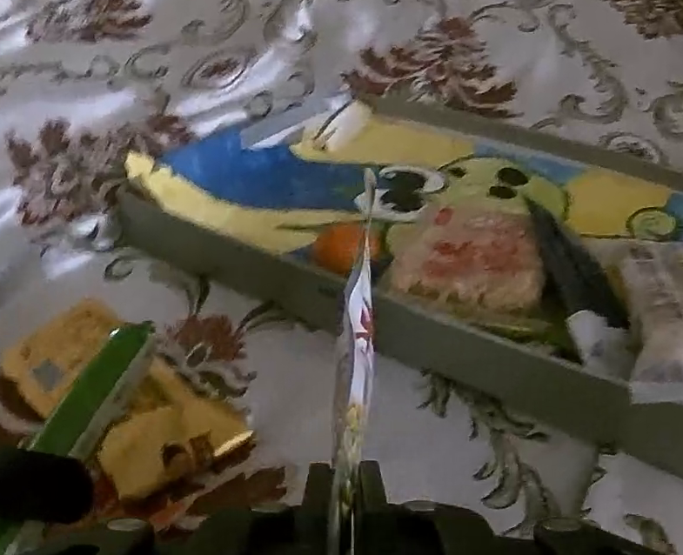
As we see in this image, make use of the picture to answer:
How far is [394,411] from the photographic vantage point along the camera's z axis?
0.286 m

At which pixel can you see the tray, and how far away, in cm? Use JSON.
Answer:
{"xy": [475, 345], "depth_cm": 27.0}

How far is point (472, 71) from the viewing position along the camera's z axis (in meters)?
0.610

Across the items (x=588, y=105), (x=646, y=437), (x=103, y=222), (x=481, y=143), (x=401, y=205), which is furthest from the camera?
(x=588, y=105)

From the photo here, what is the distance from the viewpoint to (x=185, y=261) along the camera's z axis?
14.21 inches

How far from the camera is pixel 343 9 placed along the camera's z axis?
2.112 ft

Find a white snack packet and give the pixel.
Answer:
[355,331]

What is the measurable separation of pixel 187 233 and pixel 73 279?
0.071 meters

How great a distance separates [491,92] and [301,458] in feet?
1.476

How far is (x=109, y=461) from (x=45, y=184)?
9.16 inches

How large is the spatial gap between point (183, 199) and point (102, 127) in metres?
0.164

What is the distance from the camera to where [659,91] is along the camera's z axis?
0.579 m

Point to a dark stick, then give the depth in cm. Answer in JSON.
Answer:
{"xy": [577, 279], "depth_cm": 31.7}

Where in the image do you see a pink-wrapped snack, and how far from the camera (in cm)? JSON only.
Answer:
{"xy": [468, 263], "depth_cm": 32.7}

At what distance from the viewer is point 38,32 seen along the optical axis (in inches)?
22.43

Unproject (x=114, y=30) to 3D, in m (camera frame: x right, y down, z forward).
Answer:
(-0.241, -0.267, 0.631)

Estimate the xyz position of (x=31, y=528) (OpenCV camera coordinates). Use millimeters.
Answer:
(-84, 66, 151)

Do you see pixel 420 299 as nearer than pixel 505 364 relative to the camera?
No

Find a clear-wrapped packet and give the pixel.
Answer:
[675, 315]

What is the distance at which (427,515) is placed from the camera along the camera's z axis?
0.093 m

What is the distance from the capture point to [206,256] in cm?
34.8

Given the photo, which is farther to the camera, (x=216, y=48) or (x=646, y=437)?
(x=216, y=48)
